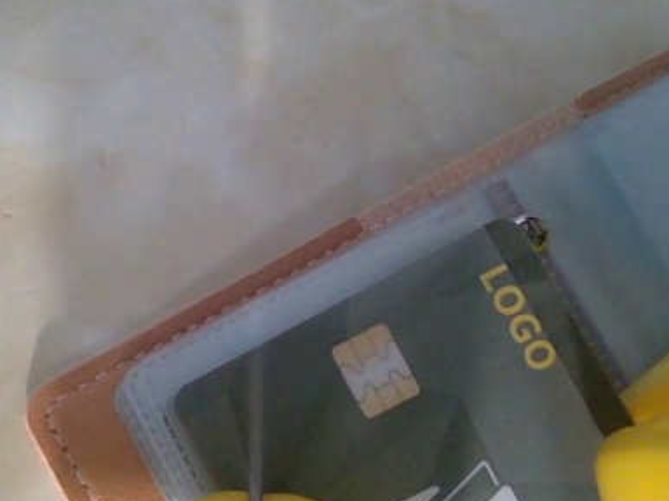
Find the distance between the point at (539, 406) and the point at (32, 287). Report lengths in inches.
3.1 in.
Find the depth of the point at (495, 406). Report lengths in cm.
10.5 cm.
